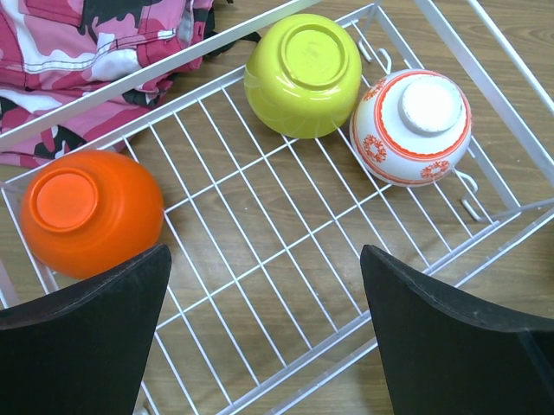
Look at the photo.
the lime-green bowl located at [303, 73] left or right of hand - Right
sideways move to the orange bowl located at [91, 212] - 127 mm to the left
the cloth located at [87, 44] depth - 340 mm
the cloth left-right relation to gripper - Left
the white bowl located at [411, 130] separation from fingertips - 194 mm
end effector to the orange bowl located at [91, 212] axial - 71 mm
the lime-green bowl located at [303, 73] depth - 279 mm
